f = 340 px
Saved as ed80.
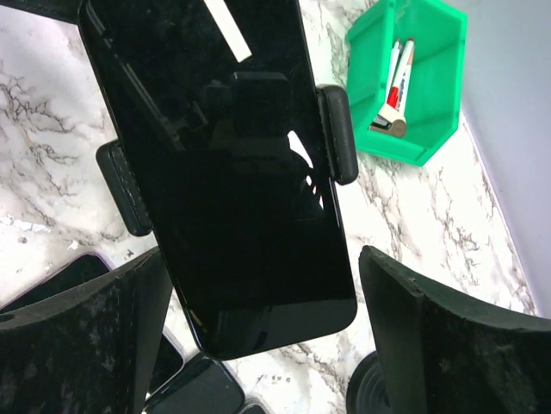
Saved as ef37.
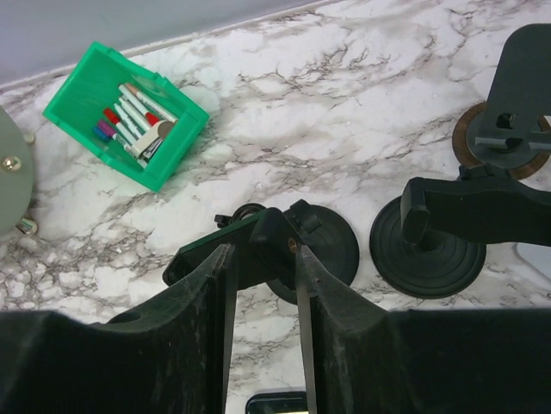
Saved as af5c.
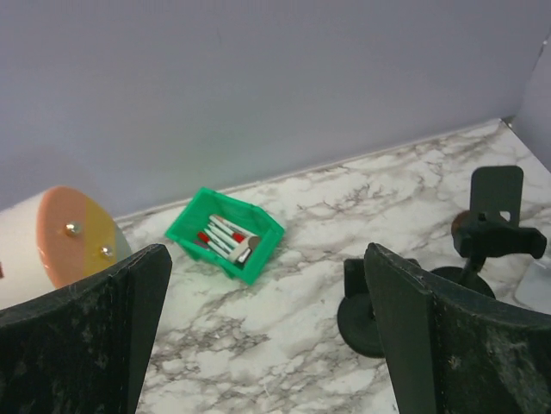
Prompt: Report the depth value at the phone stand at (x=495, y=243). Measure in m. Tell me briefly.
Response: About 0.337 metres.

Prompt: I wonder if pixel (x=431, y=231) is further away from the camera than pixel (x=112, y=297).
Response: Yep

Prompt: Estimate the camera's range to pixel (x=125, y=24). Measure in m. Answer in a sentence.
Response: I'd say 0.468 metres.

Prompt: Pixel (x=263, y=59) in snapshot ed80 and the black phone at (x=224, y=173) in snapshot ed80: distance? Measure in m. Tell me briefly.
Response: Looks like 0.040 metres.

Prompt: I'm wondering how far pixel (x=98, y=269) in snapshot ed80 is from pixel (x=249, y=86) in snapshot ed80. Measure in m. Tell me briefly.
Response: ~0.253 metres

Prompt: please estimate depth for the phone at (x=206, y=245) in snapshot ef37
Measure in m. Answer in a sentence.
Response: It's about 0.169 metres away.

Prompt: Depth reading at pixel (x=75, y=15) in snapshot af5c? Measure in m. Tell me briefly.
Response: Around 0.450 metres.

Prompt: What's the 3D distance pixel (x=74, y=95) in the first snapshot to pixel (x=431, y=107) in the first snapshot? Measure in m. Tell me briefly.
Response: About 0.393 metres apart.

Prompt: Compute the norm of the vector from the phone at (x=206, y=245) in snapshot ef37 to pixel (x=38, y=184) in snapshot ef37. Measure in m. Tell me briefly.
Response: Around 0.481 metres, point to point.

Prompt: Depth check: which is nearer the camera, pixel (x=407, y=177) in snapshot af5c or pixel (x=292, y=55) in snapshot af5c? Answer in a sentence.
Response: It looks like pixel (x=292, y=55) in snapshot af5c is nearer.

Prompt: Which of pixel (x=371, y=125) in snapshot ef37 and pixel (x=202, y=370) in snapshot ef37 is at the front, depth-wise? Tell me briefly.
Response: Pixel (x=202, y=370) in snapshot ef37, I think.

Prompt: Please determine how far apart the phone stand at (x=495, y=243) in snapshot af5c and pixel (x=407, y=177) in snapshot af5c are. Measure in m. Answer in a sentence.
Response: They're about 0.347 metres apart.

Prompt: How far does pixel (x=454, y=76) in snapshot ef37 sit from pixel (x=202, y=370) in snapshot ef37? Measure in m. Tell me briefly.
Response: ~0.425 metres

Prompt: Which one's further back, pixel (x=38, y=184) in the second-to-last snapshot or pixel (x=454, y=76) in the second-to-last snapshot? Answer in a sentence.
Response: I'd go with pixel (x=38, y=184) in the second-to-last snapshot.

